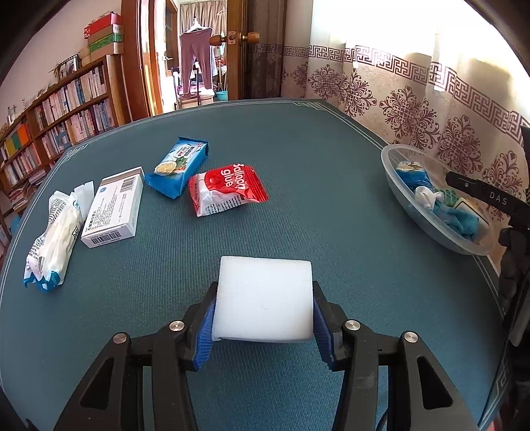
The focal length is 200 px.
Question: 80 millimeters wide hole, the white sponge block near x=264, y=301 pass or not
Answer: Yes.

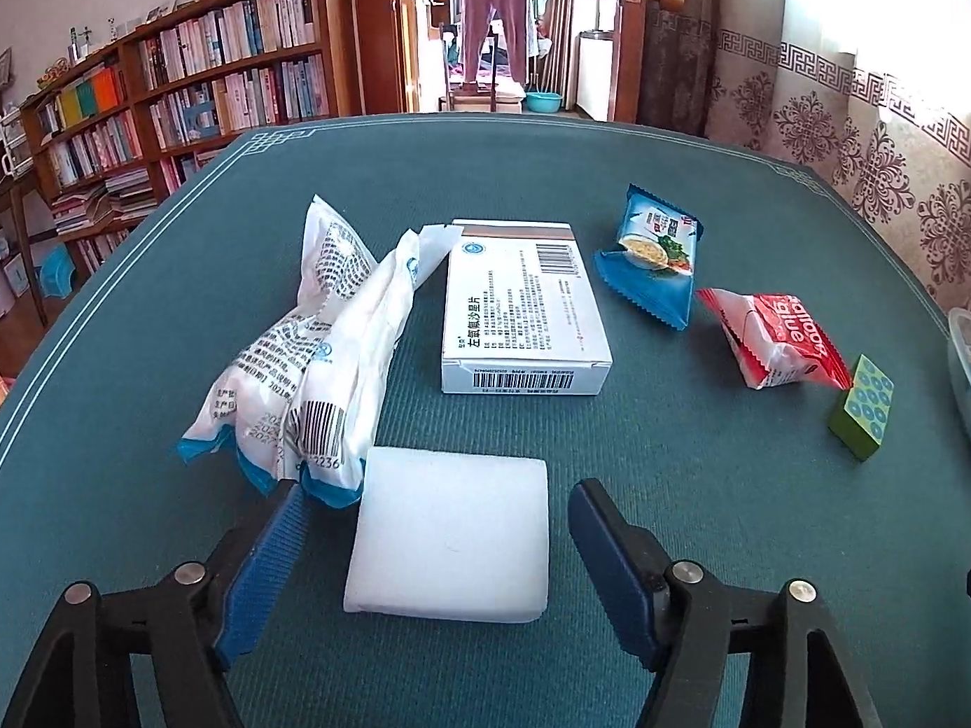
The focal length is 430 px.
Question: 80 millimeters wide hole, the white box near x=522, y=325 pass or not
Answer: Yes.

